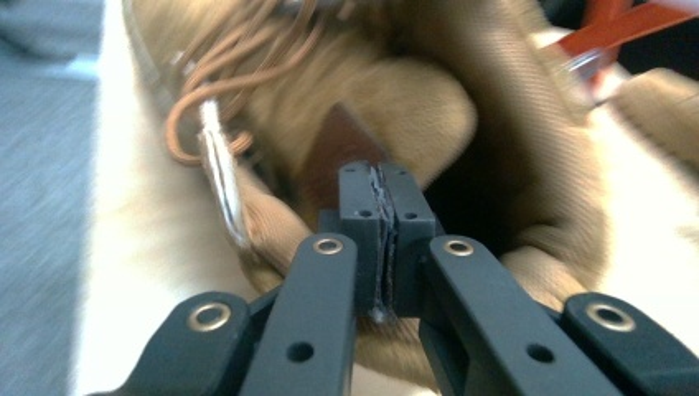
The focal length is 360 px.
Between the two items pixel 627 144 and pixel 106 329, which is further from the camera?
pixel 627 144

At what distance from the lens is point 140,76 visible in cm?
26.8

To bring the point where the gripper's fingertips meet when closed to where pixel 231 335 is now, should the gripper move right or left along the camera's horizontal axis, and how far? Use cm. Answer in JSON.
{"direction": "left", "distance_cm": 2.3}

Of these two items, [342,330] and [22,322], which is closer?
[342,330]

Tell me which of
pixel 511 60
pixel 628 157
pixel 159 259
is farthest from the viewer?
pixel 628 157

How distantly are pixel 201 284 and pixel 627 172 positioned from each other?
0.493 m

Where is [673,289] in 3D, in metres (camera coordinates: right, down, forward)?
(0.293, 0.083, 0.321)

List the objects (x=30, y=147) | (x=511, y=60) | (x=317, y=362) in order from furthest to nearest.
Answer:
(x=30, y=147), (x=511, y=60), (x=317, y=362)

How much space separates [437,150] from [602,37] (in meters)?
0.433

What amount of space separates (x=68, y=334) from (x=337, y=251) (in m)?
0.823

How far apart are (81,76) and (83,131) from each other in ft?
0.737

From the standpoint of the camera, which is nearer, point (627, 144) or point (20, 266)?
point (627, 144)

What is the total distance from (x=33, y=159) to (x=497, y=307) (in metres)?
1.105

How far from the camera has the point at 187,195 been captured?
0.723 ft

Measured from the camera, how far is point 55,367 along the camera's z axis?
62.9 centimetres

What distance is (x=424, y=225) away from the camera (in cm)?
8.5

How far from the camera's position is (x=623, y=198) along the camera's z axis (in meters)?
0.394

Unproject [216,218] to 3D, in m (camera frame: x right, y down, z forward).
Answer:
(-0.081, 0.013, 0.218)

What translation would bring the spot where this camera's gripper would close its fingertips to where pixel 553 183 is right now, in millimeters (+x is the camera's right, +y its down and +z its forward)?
(60, 0, 5)

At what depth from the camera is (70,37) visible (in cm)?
114.3

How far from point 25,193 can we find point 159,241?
85.2cm

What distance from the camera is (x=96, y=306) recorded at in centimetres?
16.9

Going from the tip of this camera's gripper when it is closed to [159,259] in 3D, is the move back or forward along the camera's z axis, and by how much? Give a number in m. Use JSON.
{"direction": "forward", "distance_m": 0.083}

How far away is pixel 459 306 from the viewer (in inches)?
2.49

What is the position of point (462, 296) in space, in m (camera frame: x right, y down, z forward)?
(0.020, 0.017, 0.063)

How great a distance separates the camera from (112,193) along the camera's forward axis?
0.206 metres

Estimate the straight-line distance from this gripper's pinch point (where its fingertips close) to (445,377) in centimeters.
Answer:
5.6
